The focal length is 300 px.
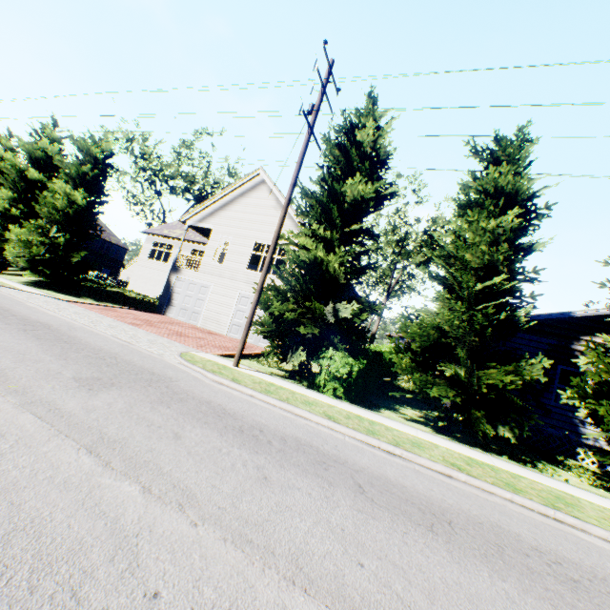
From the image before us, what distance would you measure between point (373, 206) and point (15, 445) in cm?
1296

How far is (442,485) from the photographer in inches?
196

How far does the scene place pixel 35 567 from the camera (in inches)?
65.6

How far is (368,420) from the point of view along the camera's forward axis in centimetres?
784

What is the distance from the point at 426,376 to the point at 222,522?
339 inches

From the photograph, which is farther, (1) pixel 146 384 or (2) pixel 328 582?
(1) pixel 146 384

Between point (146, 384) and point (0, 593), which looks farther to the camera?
point (146, 384)

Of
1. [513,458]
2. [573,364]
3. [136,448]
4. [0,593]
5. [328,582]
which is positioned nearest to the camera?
[0,593]

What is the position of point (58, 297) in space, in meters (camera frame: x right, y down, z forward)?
(-12.89, -0.37, 15.95)

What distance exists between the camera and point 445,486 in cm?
497

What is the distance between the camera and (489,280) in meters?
10.0

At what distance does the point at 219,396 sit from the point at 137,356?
2801 mm

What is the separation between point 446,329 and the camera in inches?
371

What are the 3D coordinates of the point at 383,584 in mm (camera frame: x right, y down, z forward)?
(598, 2126, 2318)

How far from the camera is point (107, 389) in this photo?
187 inches

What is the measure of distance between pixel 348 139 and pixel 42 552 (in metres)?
13.6

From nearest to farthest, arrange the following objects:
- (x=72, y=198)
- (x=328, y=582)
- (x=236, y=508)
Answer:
(x=328, y=582) < (x=236, y=508) < (x=72, y=198)

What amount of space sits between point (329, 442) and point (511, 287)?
7746 mm

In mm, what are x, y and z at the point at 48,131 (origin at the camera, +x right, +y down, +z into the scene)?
(-18278, -12378, 21703)

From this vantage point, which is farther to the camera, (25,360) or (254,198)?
(254,198)

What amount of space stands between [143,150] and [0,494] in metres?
45.7

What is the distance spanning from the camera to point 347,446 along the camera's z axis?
5543 millimetres

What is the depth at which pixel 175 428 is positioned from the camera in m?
4.05
